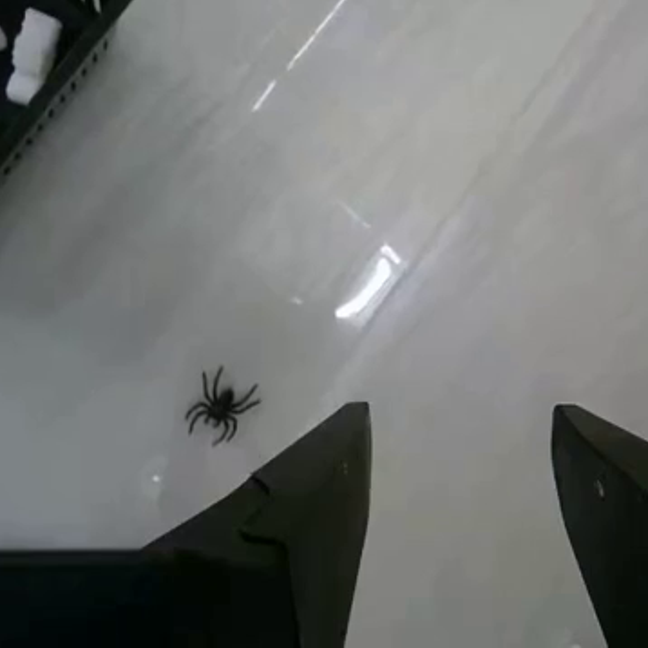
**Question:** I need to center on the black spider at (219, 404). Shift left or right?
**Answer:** left

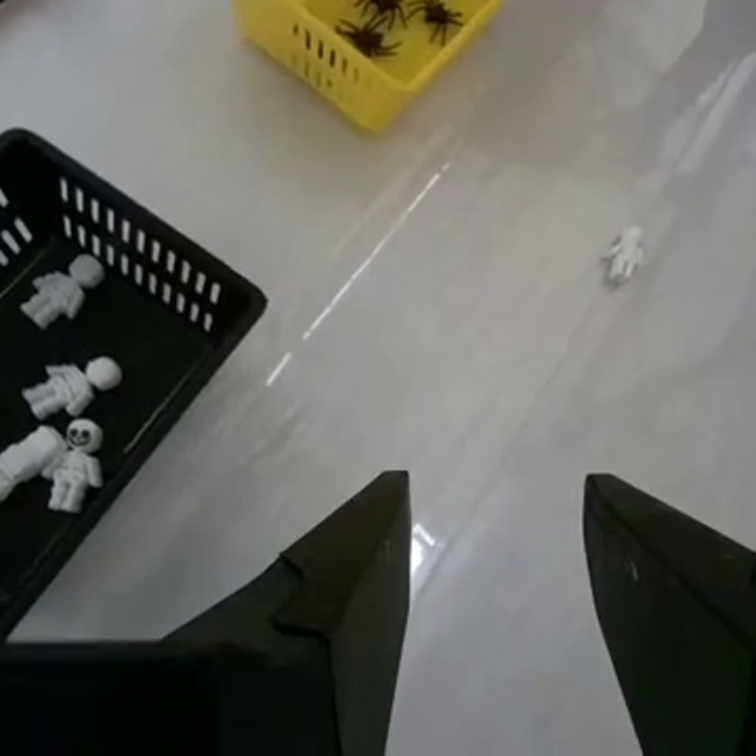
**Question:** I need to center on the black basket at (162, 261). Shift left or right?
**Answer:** left

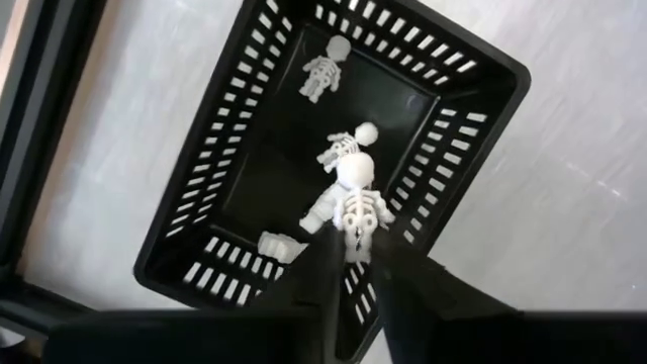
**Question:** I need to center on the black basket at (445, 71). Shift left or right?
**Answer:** right

